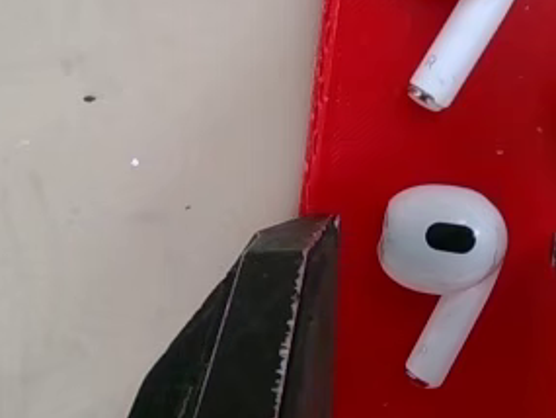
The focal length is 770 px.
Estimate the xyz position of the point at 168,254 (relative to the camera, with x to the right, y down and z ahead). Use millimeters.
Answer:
(-16, 7, 118)

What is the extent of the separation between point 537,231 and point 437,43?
0.03 meters

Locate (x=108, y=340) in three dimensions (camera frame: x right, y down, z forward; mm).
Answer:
(-25, 20, 123)

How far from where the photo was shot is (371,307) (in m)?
0.11

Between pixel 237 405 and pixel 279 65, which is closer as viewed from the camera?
pixel 237 405

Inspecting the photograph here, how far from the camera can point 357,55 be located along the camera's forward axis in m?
0.10

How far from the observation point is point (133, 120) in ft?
0.37

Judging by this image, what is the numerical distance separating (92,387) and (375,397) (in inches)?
1.74

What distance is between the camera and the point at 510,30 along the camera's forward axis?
10.2 cm

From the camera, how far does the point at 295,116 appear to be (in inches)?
4.32

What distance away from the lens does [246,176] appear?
0.11 m

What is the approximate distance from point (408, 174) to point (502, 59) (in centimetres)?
2.1

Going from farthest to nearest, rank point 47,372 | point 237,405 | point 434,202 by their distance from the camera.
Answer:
point 47,372 → point 434,202 → point 237,405

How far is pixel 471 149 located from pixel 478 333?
0.091 feet

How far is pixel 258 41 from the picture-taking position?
108mm

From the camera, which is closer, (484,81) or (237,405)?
(237,405)

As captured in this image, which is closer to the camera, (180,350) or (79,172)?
(180,350)

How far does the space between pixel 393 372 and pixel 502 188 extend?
1.27 inches

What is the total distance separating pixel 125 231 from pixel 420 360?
0.05m

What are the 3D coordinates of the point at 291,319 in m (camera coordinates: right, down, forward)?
(0.001, 0.011, 0.076)

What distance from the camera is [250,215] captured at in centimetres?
11.5

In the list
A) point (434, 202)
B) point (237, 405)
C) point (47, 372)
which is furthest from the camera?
point (47, 372)

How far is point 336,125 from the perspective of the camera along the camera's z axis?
4.24 inches
